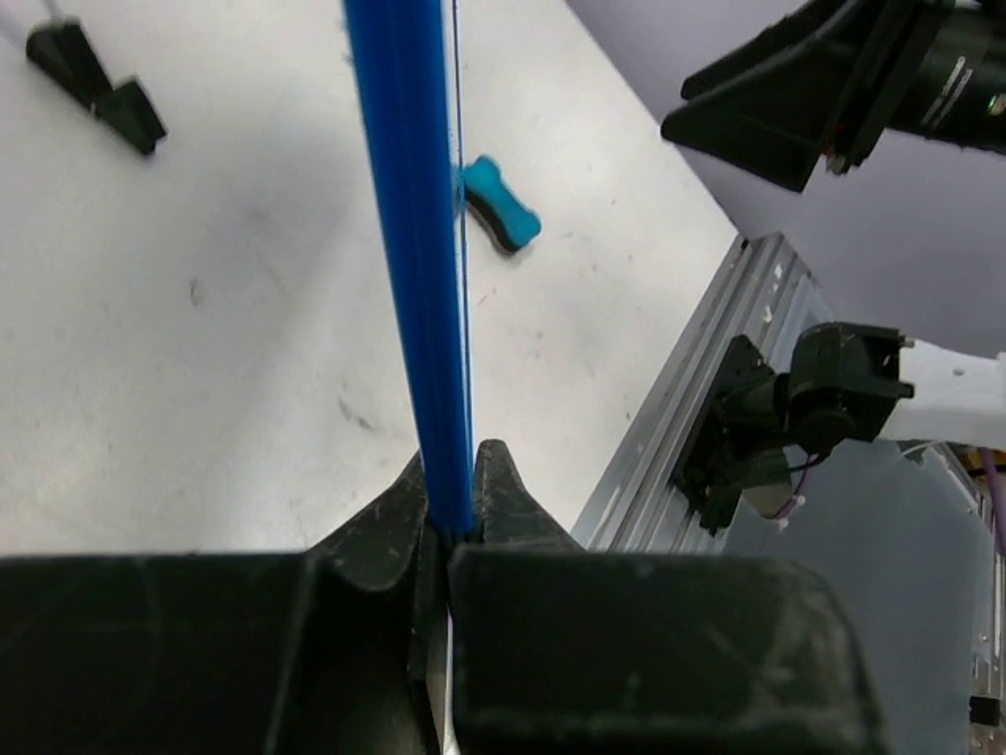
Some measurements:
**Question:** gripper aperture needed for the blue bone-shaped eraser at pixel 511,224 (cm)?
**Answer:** 3.2 cm.

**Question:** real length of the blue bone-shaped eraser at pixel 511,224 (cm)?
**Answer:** 7.0 cm.

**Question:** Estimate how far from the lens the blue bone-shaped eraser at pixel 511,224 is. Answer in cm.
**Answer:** 45.5 cm.

